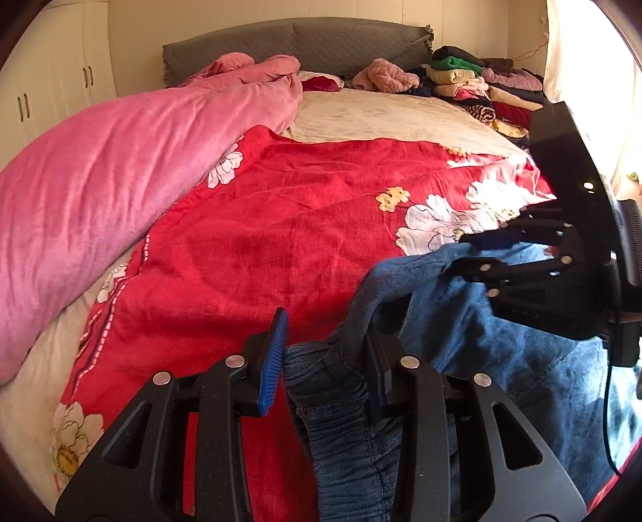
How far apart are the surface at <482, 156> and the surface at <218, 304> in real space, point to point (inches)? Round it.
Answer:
21
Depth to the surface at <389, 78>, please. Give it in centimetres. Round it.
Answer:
120
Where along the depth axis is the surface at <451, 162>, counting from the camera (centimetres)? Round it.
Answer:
38
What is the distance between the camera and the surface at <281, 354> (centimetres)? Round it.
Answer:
10
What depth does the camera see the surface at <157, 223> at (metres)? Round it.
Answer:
0.28
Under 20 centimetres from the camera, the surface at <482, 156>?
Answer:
No.
